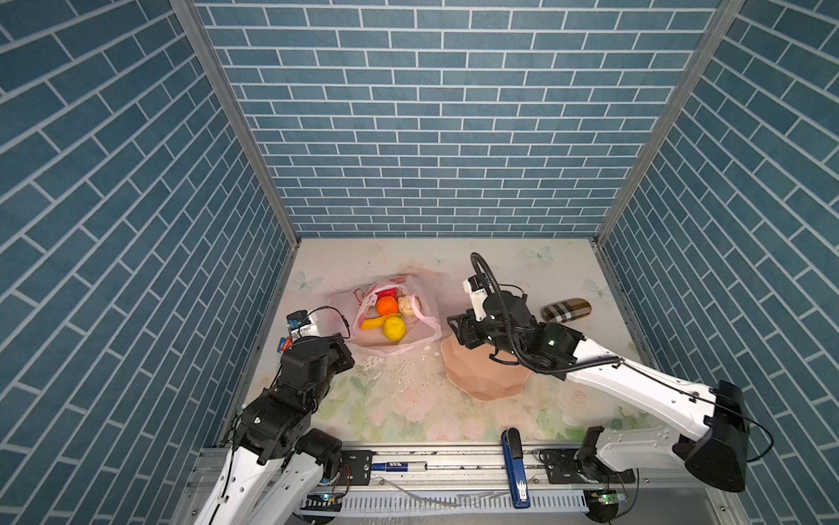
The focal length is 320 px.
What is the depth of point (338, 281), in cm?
110.5
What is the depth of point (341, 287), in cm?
108.1
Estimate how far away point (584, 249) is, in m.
1.23
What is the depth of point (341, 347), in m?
0.61
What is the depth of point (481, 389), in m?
0.85
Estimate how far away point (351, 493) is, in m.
0.73
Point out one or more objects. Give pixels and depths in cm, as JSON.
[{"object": "blue stapler", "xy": [512, 440], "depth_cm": 75.1}, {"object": "plaid glasses case", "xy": [565, 310], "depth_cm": 99.2}]
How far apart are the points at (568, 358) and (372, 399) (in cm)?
55.7
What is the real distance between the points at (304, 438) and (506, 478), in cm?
46.3
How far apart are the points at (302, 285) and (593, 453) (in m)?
0.95
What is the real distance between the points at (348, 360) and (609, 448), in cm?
53.0
